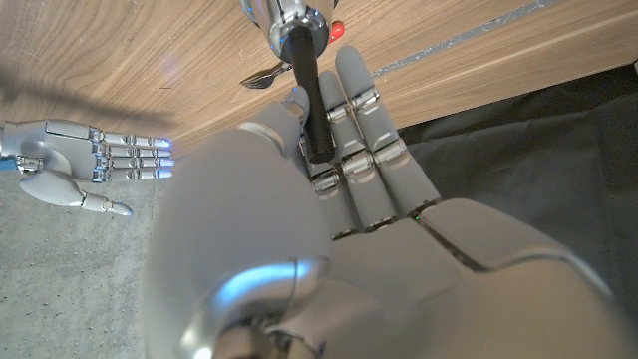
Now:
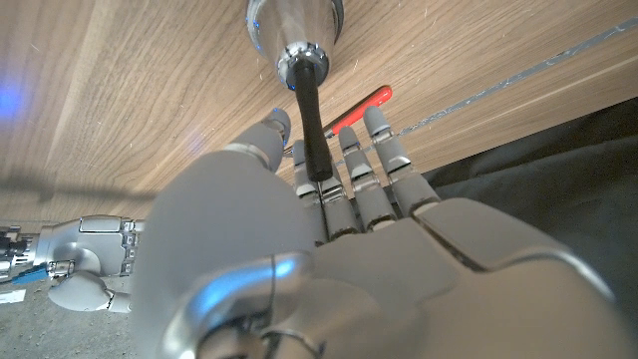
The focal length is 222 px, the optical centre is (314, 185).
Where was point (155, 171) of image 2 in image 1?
[110, 79]
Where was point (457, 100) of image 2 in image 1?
[407, 53]
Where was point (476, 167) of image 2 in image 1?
[427, 131]
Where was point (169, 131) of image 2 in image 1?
[123, 30]
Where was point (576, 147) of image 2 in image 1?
[508, 122]
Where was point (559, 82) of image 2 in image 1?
[495, 52]
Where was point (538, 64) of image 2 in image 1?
[475, 28]
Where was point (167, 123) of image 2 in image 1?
[120, 20]
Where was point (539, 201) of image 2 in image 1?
[470, 166]
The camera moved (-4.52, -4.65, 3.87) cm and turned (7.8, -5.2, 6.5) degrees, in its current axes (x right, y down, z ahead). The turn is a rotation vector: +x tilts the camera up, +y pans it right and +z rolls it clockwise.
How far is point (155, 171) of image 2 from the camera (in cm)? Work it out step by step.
Same point in image 1: (110, 79)
Lens distortion: small, but non-square pixels can throw off triangulation
Depth: about 35.3 cm
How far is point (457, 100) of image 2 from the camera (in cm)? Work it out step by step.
Same point in image 1: (407, 53)
Lens distortion: small, but non-square pixels can throw off triangulation
Depth: about 31.0 cm
